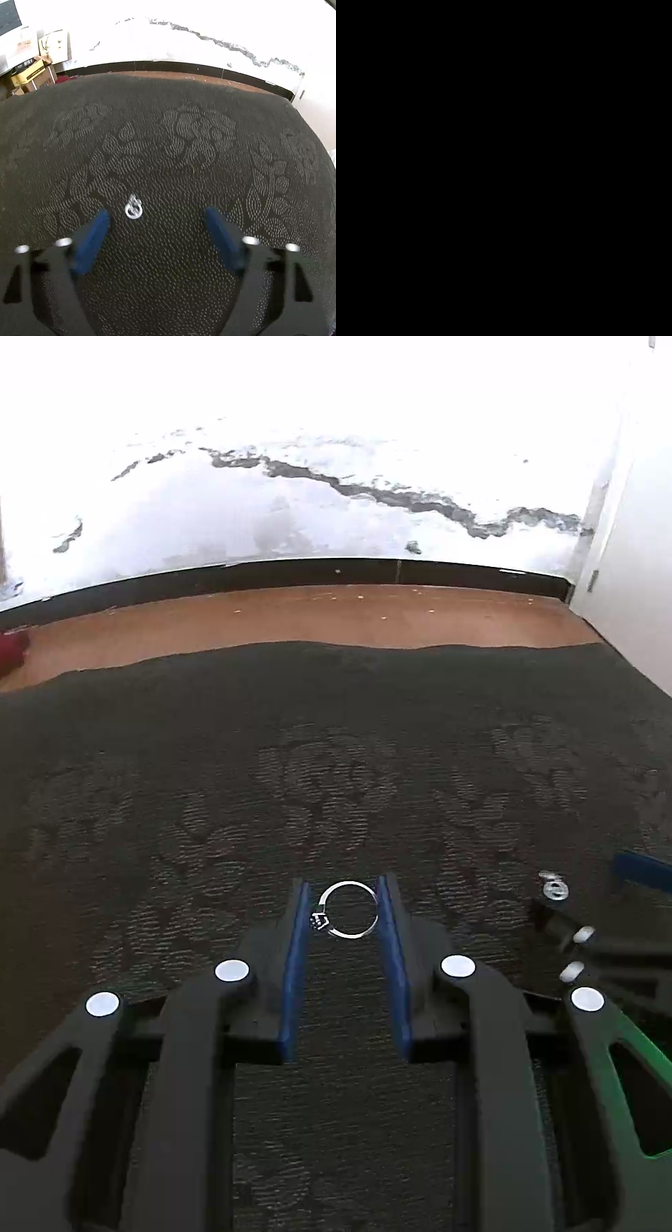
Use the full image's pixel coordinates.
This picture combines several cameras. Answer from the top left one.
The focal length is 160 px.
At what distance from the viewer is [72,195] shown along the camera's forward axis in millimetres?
124

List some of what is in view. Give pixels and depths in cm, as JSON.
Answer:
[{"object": "small silver pendant", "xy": [134, 208], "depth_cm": 12.2}]

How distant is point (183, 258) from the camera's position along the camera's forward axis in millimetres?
102

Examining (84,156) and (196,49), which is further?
(196,49)

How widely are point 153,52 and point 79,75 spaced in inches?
31.83

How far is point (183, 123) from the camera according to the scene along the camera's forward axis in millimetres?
180

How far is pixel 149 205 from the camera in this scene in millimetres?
124

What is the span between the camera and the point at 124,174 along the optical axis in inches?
5.45

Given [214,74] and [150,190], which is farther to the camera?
[214,74]

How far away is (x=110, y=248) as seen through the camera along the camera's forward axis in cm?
10.3

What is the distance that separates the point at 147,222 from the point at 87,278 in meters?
0.068

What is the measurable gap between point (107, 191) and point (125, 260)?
0.061 meters

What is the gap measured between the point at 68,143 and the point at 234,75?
1.479 meters

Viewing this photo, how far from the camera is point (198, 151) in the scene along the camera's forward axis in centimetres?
15.7

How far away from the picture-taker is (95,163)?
145 millimetres

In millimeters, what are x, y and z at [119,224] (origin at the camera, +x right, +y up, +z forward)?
(-38, -44, 115)

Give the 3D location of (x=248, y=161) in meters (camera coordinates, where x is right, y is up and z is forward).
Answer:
(0.086, 0.007, 0.154)

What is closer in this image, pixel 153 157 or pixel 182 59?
pixel 153 157
